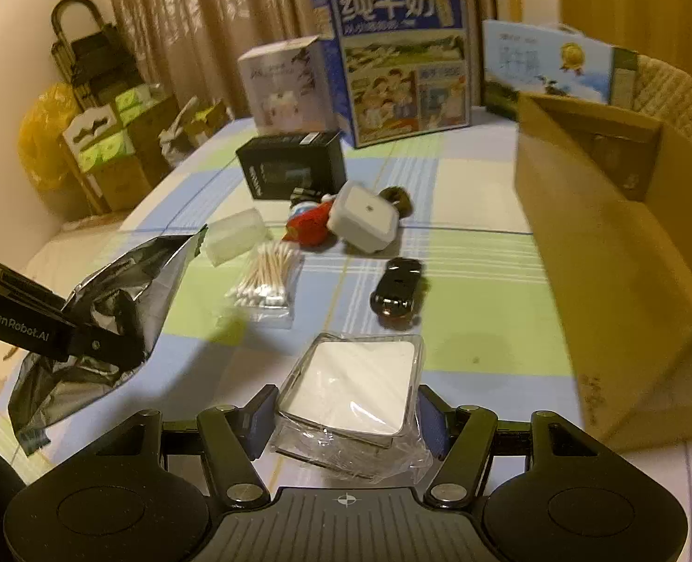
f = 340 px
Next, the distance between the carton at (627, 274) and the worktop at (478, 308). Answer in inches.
Approx. 5.6 in.
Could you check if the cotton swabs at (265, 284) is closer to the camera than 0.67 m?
Yes.
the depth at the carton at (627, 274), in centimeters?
Approx. 13.6 cm.
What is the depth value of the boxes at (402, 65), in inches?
Approx. 17.9 in.
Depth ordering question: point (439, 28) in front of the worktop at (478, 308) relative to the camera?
No.
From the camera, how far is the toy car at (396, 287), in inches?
Approx. 10.7 in.
